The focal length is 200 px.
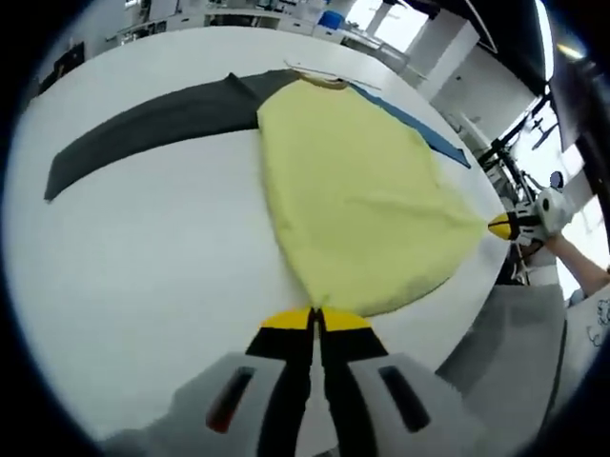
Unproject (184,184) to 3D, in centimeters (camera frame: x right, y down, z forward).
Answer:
(-11.6, -3.5, 15.1)

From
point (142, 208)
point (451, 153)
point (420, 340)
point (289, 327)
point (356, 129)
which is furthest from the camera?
point (451, 153)

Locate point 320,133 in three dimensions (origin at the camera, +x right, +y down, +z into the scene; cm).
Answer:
(0.9, -11.7, 24.5)

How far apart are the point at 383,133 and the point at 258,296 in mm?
322

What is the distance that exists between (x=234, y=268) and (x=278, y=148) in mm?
135

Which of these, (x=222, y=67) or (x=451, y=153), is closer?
(x=222, y=67)

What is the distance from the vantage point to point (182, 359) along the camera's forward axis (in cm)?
9.2

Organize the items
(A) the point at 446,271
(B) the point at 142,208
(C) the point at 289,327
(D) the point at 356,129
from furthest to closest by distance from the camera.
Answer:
(D) the point at 356,129 > (A) the point at 446,271 > (B) the point at 142,208 > (C) the point at 289,327

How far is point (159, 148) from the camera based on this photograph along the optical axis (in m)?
0.15

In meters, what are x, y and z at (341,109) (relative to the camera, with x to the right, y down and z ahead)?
(0.047, -0.193, 0.301)

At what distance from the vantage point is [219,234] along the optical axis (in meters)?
0.14

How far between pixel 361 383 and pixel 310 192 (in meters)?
0.17

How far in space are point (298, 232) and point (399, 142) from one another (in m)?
0.28

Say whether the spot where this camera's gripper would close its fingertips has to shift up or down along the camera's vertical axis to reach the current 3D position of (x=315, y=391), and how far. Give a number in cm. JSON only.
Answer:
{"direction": "down", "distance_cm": 7.7}

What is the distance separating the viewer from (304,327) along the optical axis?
0.09m

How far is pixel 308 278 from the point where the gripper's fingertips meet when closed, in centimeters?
3.0

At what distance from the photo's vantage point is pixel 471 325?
0.20m

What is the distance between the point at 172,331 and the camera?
0.323 feet

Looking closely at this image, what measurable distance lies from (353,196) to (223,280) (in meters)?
0.15

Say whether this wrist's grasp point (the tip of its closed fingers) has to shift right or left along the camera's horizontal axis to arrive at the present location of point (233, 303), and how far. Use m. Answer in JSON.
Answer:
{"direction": "left", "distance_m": 0.055}

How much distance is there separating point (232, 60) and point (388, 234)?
45.0 cm

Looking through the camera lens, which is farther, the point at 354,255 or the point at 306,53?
the point at 306,53

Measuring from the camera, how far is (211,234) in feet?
0.47

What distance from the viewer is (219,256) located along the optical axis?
13.7 centimetres

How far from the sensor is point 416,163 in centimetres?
31.5

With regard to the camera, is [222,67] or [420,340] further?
[222,67]

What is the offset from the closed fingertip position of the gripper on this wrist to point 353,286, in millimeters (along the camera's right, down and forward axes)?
(35, 2, 36)
